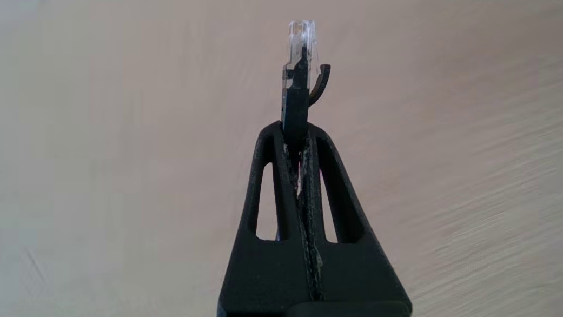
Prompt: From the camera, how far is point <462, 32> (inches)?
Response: 9.1in.

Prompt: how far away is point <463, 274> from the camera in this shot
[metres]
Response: 0.236m.

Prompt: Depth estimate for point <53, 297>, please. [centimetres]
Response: 18.6cm.

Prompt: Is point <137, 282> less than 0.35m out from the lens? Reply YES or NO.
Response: YES.

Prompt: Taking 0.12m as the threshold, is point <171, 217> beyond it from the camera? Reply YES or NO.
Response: YES.

